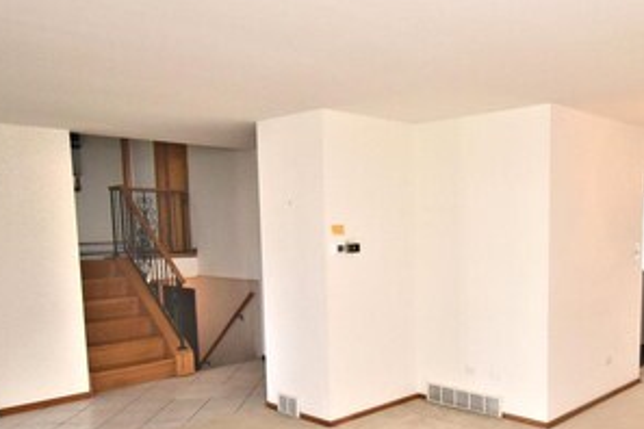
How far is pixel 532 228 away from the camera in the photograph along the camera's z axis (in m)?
4.48

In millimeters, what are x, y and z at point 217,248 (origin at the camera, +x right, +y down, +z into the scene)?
(-1401, 519, 9000)

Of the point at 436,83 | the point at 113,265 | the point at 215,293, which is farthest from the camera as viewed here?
the point at 215,293

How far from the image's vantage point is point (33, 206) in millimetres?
5808

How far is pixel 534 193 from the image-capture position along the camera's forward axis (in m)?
4.48

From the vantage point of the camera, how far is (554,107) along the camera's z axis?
4410mm

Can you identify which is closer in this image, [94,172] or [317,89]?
[317,89]

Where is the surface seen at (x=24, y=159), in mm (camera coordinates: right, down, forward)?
(-2450, -419, 5771)

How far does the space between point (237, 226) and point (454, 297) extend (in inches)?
166

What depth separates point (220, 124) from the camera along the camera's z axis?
17.9 feet

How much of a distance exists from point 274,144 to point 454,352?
2.29 m

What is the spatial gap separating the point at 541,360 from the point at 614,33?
8.40 feet

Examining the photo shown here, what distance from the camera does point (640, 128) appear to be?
5.44 meters

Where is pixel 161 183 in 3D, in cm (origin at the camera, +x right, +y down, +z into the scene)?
(-225, -40, 957)

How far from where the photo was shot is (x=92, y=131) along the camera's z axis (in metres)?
6.02

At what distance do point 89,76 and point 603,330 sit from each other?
4272 millimetres

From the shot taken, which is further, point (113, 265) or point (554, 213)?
point (113, 265)

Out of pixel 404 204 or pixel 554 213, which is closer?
pixel 554 213

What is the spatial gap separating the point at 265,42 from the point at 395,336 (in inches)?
117

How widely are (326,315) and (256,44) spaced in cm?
229

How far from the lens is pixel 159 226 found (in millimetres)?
9367

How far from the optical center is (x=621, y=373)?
5.21m

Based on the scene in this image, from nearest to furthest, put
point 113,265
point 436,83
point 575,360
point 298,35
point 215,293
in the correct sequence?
point 298,35 → point 436,83 → point 575,360 → point 113,265 → point 215,293
